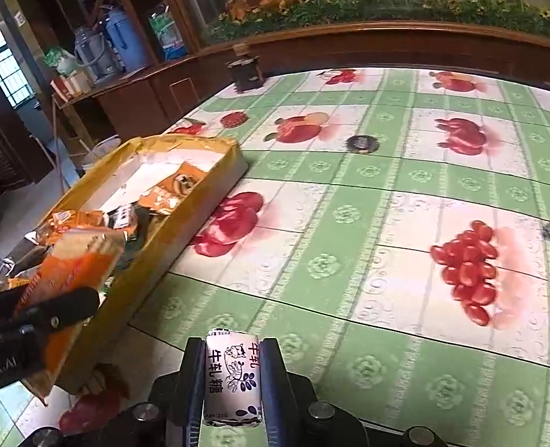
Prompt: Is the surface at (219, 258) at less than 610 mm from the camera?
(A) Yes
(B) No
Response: (A) Yes

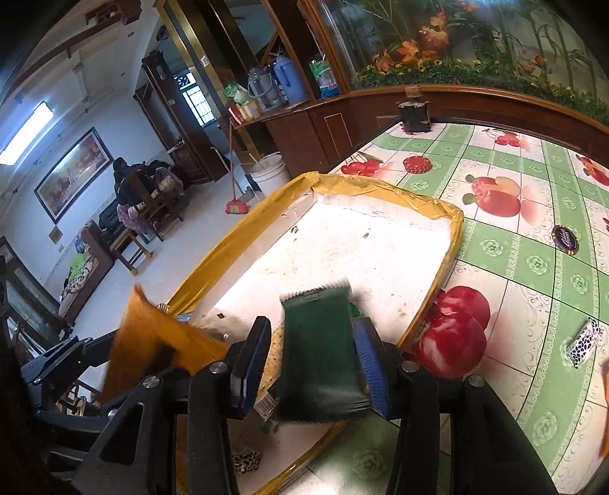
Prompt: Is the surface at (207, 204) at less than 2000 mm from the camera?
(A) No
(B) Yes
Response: (A) No

